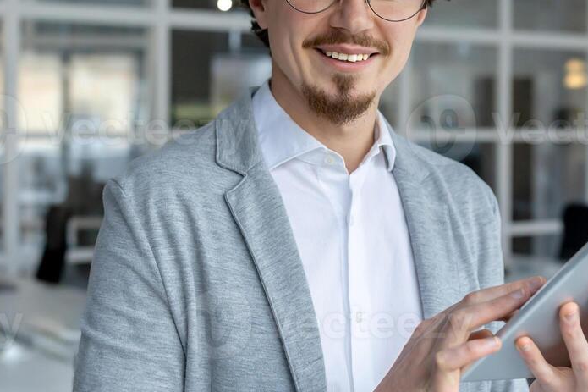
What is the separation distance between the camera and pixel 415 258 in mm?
1361

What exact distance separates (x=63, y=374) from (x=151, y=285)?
291cm

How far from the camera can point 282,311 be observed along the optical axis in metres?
1.21

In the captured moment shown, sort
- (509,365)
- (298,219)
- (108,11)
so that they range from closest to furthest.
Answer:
(509,365)
(298,219)
(108,11)

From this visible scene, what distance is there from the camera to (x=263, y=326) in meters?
1.21

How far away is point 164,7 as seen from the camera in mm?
7357

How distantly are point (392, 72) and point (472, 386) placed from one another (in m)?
0.43

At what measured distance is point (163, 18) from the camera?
735cm

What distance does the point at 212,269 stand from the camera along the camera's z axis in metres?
1.20

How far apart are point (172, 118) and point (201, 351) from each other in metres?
6.37

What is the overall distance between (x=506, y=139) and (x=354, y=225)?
8021 mm

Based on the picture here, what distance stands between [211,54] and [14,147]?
1.66m

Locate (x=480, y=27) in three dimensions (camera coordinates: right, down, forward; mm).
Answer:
(1671, -1507, 9075)

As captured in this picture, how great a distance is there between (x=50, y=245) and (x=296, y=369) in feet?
16.7

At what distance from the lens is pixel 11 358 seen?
418 cm

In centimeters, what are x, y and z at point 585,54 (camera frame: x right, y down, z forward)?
(278, -135, 970)

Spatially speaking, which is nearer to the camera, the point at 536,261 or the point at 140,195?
the point at 140,195

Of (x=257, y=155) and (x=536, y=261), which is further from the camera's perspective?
(x=536, y=261)

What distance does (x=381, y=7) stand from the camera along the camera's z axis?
1252 millimetres

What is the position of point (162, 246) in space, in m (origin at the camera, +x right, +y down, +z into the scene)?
(-0.15, 0.06, 1.18)

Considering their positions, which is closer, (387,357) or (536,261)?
(387,357)

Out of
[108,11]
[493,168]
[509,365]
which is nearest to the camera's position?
[509,365]

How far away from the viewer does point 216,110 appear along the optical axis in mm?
7666
